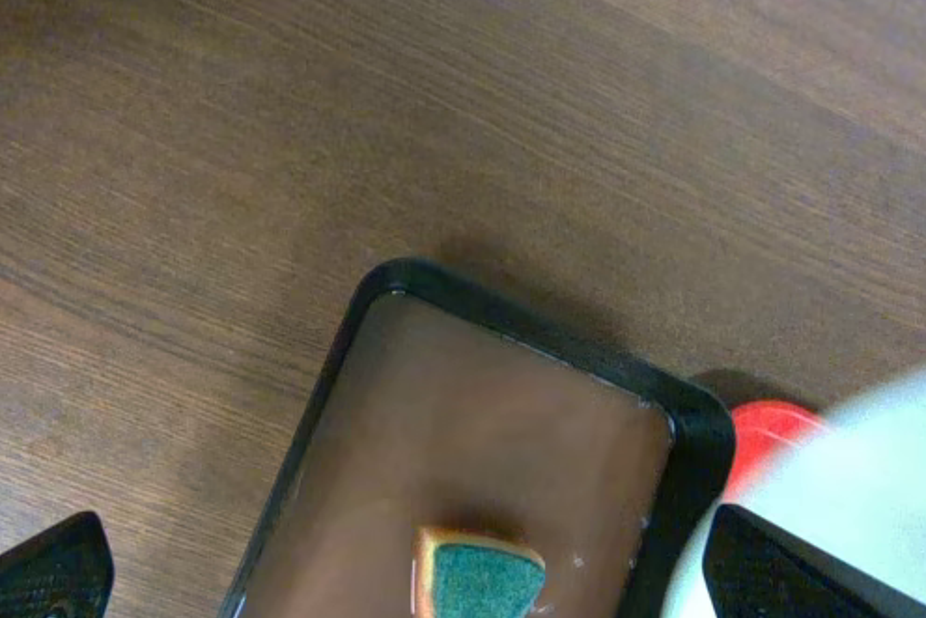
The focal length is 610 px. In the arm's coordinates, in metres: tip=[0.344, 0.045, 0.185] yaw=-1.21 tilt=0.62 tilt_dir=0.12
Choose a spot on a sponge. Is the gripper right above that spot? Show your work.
Sponge: at (478, 572)
Where the gripper would land: (343, 457)
Error right in the image: about 0.058 m
Error up in the image: about -0.048 m
Image right, in the arm's axes = (cos(yaw), sin(yaw)) = (cos(-1.21), sin(-1.21)) = (0.353, -0.936)
Image up, in the arm's axes = (-sin(yaw), cos(yaw)) = (0.936, 0.353)
Move = error right * image right + error up * image up = 0.058 * (0.353, -0.936) + (-0.048) * (0.936, 0.353) = (-0.024, -0.071) m
New position = tip + move = (0.344, 0.045) + (-0.024, -0.071) = (0.320, -0.026) m
Length of the move = sqrt((-0.024)^2 + (-0.071)^2) = 0.075 m
Lined up (within 0.02 m)? 0.075 >= 0.02, so no
